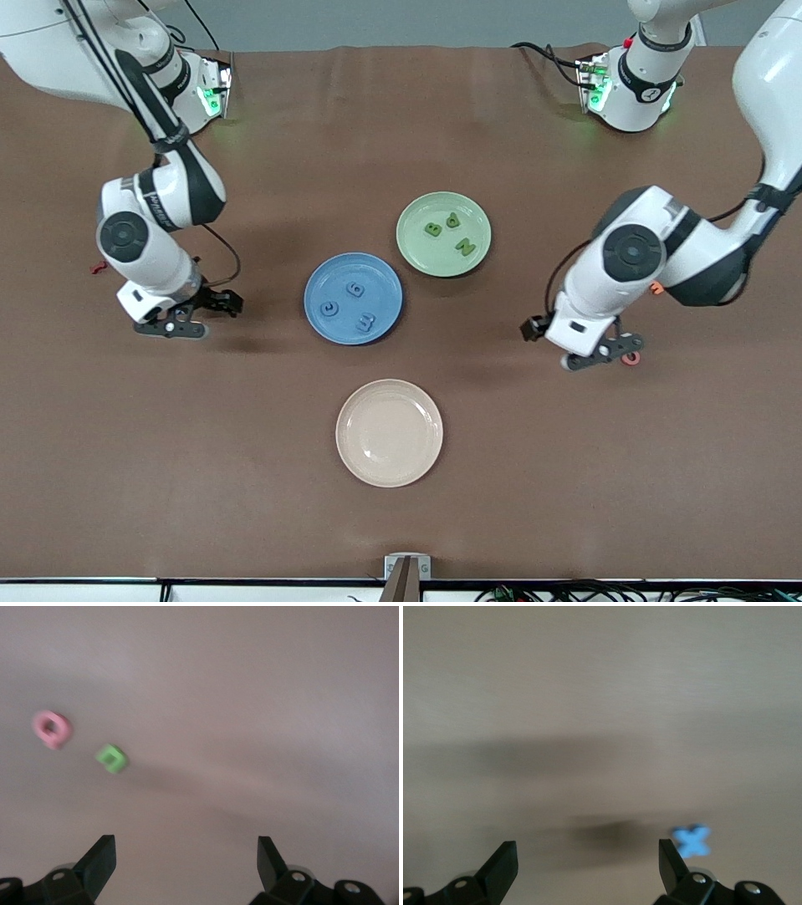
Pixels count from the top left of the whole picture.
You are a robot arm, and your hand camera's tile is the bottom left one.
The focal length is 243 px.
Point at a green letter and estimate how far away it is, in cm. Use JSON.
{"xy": [111, 759], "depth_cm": 26.7}
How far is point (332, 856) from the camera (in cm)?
28.9
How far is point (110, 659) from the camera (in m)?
0.253
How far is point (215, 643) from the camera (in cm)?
24.7
